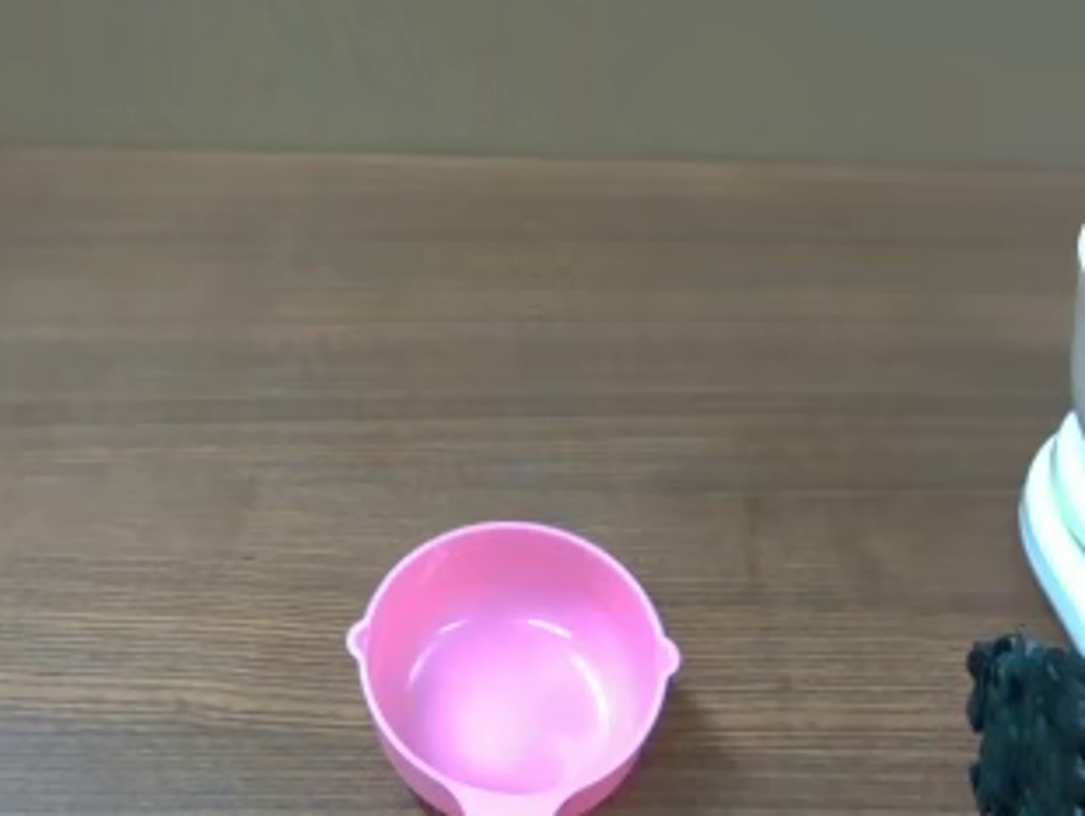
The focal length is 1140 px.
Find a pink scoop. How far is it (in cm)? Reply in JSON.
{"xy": [516, 653], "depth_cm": 30.6}
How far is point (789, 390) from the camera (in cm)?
43.2
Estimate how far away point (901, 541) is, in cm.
35.9
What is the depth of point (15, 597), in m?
0.33
